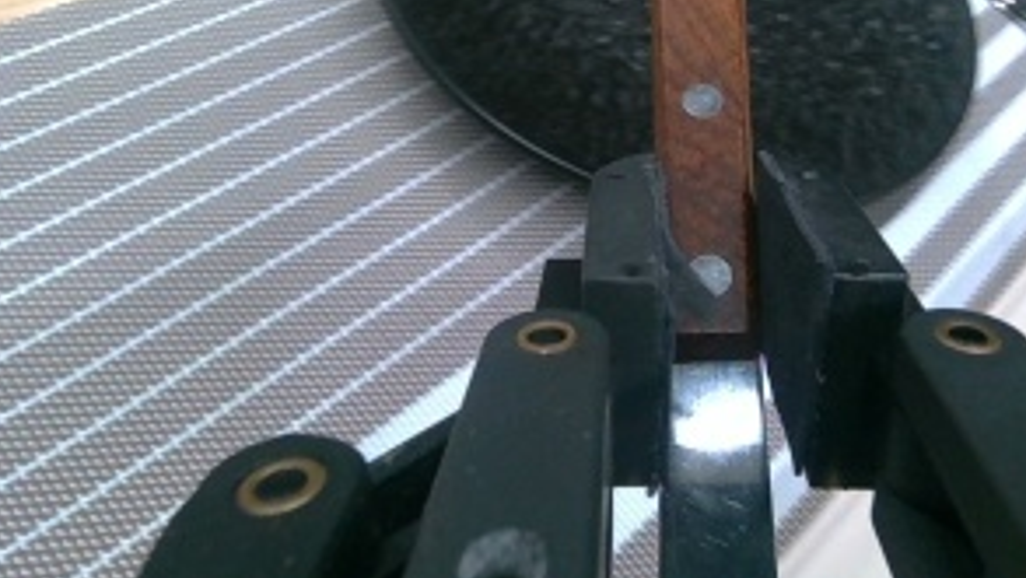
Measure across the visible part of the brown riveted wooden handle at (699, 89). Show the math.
Actual span ≈ 1.3 cm
Edge pixels: (656, 91), (747, 87)
Span in pixels = sqrt((747 - 656)^2 + (91 - 87)^2) = 91 px
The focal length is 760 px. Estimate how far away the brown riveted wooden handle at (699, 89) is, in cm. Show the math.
Distance = focal length * actual span / span in pixels = 760 * 1.3 / 91 = 10.9 cm
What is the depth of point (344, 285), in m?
0.192
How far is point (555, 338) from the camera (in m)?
0.074
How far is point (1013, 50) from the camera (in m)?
0.303
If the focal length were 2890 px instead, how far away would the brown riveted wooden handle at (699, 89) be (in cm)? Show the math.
Distance = focal length * actual span / span in pixels = 2890 * 1.3 / 91 = 41.3 cm
